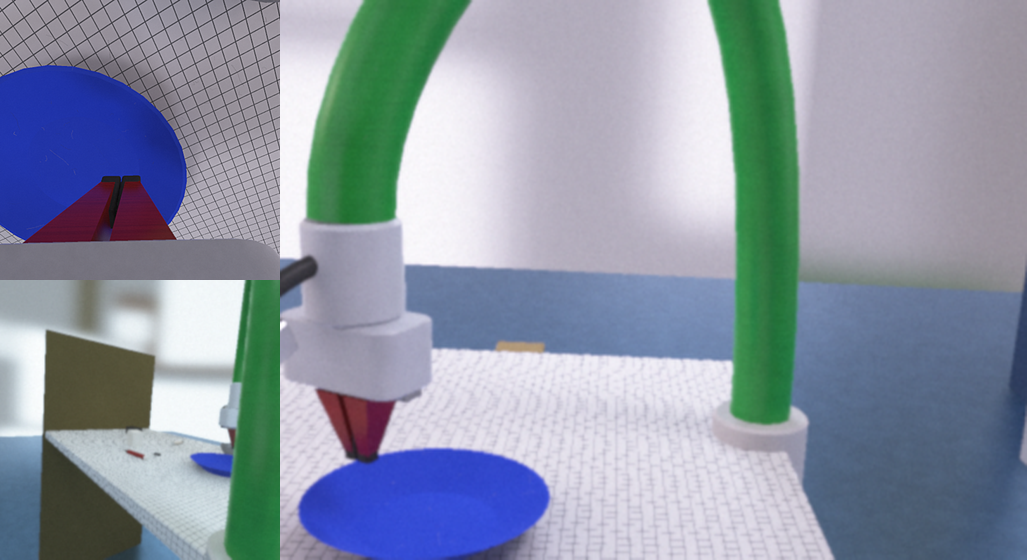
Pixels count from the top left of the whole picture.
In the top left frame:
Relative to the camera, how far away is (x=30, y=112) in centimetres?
13.5

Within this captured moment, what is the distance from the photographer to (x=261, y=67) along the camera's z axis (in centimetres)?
12.7

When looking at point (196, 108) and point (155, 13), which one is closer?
point (155, 13)

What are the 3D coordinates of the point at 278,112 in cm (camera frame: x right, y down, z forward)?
(10.9, -2.2, 13.9)

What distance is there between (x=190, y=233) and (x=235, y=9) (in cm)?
20.3

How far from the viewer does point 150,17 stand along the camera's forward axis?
4.61 inches

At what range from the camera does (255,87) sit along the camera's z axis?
133mm

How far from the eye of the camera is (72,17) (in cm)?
11.9

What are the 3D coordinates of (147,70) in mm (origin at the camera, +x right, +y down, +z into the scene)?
(6, -50, 130)

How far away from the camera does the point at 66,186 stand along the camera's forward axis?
0.556 feet

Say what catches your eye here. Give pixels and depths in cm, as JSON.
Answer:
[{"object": "plate", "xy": [63, 145], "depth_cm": 15.2}]

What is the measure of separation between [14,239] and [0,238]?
1.5 centimetres

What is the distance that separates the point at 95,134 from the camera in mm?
148

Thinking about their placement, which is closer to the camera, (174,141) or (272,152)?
(174,141)

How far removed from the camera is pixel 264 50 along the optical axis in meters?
0.122

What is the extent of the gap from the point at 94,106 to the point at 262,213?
19.3 cm

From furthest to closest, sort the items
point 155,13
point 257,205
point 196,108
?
point 257,205 → point 196,108 → point 155,13

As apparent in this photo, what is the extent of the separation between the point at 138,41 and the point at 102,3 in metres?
0.031
